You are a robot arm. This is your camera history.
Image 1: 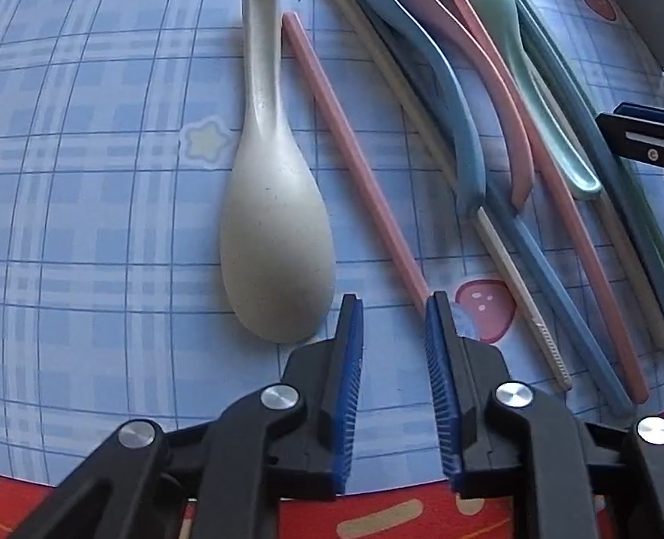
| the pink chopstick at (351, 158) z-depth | 16.4 centimeters. |
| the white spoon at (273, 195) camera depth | 14.4 centimeters. |
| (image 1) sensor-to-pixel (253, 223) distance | 14.1 centimeters. |
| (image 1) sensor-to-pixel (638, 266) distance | 16.9 centimeters. |
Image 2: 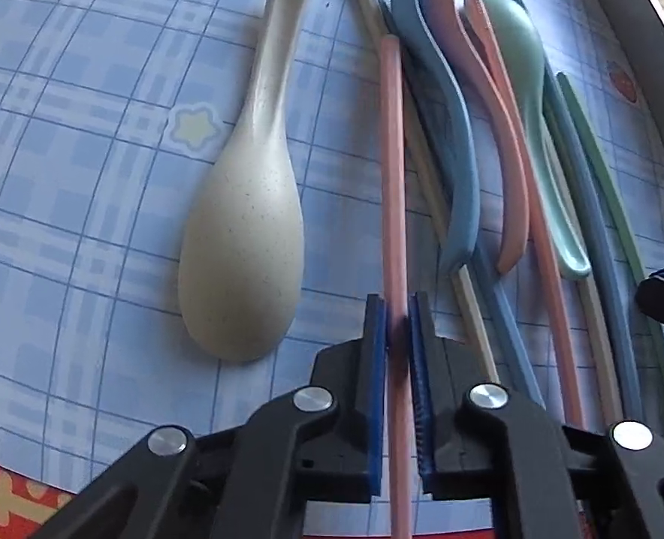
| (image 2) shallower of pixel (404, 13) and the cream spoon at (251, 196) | The cream spoon at (251, 196). |
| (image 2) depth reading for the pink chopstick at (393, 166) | 13.4 centimeters. |
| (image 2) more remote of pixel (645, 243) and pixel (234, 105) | Pixel (645, 243). |
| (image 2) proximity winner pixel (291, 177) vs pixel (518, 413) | Pixel (518, 413). |
